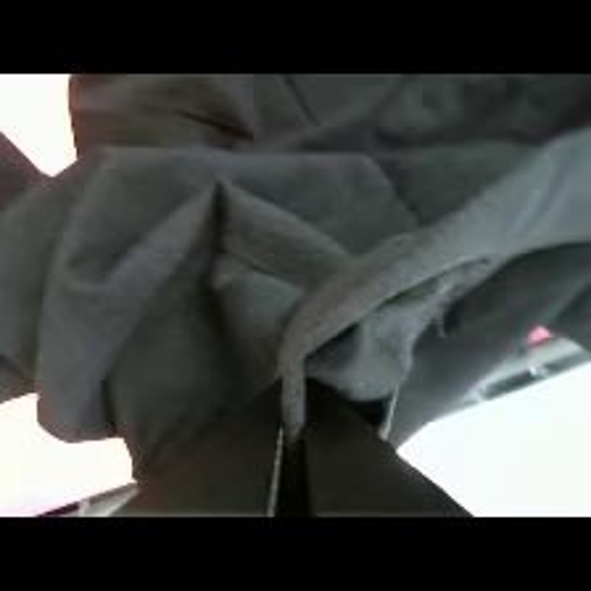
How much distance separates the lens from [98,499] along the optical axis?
315 mm

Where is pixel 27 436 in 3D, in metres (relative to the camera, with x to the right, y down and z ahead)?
(-0.117, 0.062, 0.298)

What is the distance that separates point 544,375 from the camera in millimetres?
401

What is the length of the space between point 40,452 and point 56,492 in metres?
0.022

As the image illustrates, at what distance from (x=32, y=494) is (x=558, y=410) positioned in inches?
12.36

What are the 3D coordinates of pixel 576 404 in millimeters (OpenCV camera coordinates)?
(193, 64, 407)

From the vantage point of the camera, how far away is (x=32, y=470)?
0.994 feet

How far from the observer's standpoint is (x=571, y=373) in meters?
0.401

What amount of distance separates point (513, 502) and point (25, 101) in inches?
14.26

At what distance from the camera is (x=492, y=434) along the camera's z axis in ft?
1.292

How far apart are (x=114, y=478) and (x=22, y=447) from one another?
0.154ft

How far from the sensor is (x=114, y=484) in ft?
1.037

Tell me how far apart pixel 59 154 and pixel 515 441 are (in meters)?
0.314

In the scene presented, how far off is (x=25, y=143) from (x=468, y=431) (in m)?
0.294

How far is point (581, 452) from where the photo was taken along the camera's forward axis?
1.361 ft

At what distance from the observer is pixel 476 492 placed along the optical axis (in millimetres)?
395

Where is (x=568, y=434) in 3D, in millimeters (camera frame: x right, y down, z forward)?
(189, 83, 409)

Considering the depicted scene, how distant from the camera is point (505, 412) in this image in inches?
15.54
